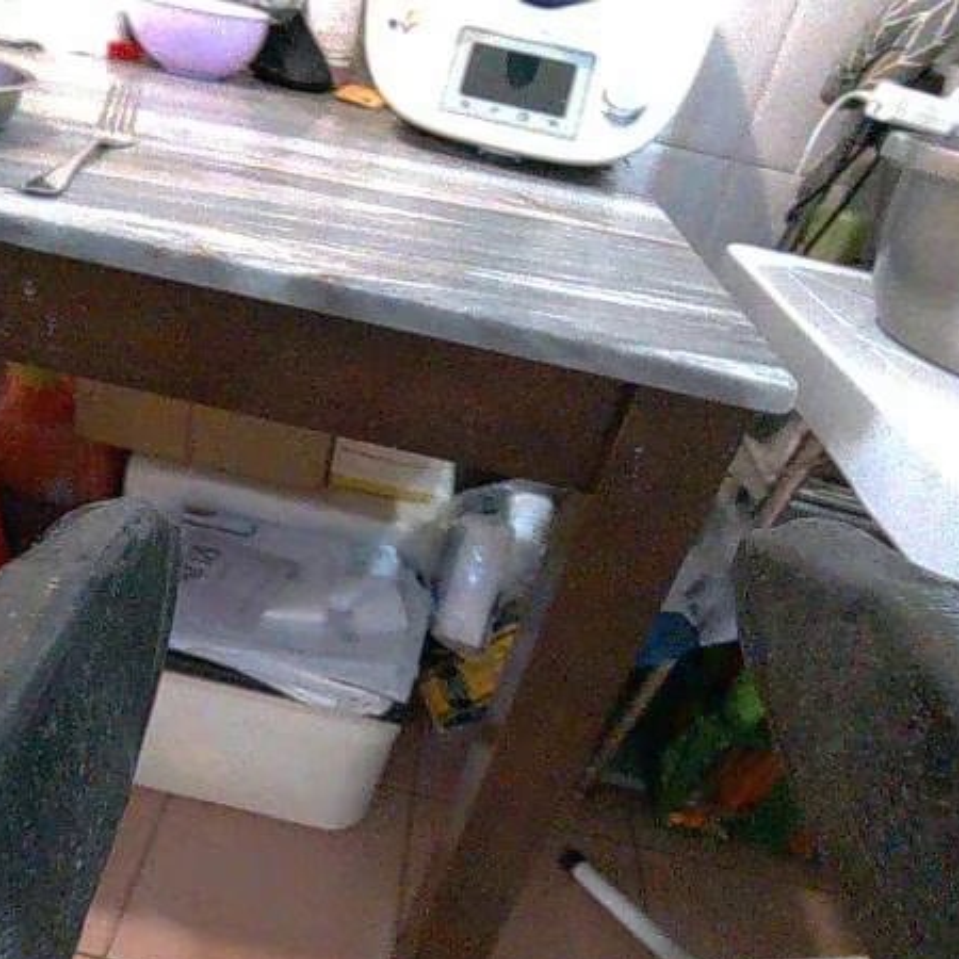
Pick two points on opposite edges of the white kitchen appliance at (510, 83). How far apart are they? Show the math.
True size ≈ 26.2 cm
Endpoints: (376, 83), (691, 83)
Apparent size = 691 - 376 = 315 px
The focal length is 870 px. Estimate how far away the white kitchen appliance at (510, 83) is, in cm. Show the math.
Distance = focal length · true size / apparent size = 870 · 26.2 / 315 = 72.4 cm
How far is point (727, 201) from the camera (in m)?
1.015
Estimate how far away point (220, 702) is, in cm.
87.0
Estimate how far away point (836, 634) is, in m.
0.080
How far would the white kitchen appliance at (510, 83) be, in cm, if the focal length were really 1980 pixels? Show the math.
Distance = focal length · true size / apparent size = 1980 · 26.2 / 315 = 164.7 cm
